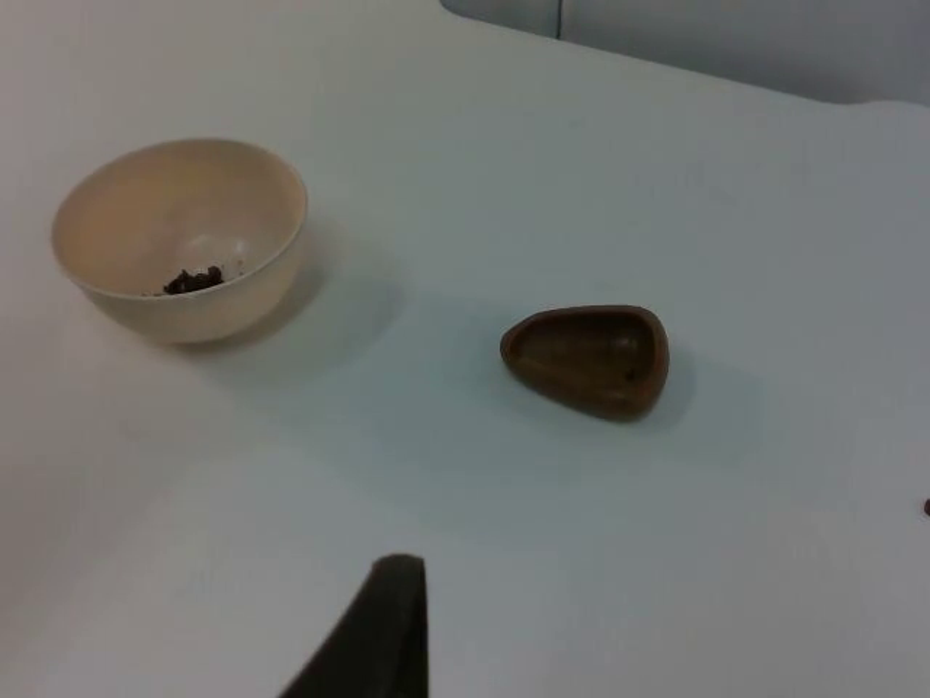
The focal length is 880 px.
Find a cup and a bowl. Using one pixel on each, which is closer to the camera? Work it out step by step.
Cup: pixel (587, 358), depth ≈ 51.5 cm
Bowl: pixel (180, 236), depth ≈ 57.8 cm
Depths: 51.5 < 57.8
Closer to the camera: cup
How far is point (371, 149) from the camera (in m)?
0.664
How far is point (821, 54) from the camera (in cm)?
69.5
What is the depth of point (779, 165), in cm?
64.2
